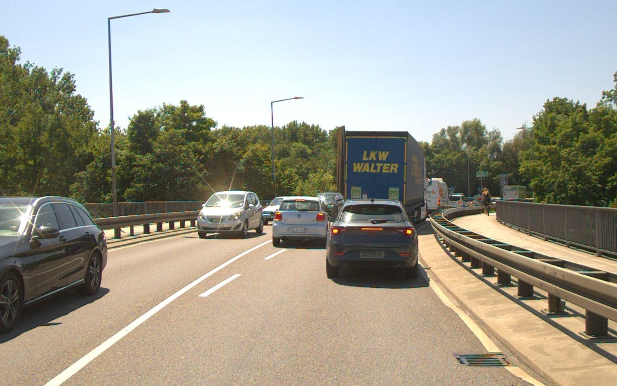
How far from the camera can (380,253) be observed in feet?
38.2

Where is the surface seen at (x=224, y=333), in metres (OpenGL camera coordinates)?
(-0.95, -1.51, -7.50)

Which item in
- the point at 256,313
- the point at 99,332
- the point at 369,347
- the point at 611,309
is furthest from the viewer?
the point at 256,313

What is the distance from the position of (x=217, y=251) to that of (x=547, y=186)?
160 ft

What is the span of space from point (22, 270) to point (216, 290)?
12.7 ft

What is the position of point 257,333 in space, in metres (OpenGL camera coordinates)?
(-0.58, -1.52, -7.56)

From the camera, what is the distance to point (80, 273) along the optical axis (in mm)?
9438

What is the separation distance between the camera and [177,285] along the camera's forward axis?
11.3m

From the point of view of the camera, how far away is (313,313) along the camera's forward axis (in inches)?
345

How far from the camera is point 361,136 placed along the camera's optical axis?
90.2ft

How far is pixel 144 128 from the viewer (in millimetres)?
52509

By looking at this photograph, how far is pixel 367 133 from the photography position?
27.4 m

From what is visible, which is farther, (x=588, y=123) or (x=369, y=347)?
(x=588, y=123)

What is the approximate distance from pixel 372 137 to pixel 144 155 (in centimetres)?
3083

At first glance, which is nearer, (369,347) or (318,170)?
(369,347)

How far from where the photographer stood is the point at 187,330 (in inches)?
299

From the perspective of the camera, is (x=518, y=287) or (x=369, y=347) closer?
(x=369, y=347)

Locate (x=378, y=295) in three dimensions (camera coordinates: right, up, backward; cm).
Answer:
(112, -155, -1058)

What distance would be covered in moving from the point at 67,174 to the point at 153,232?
39328 millimetres

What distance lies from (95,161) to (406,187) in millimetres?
40933

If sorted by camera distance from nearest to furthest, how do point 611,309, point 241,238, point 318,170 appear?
point 611,309 → point 241,238 → point 318,170

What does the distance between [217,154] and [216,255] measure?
34.9m

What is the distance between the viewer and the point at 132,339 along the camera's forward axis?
7.11 meters
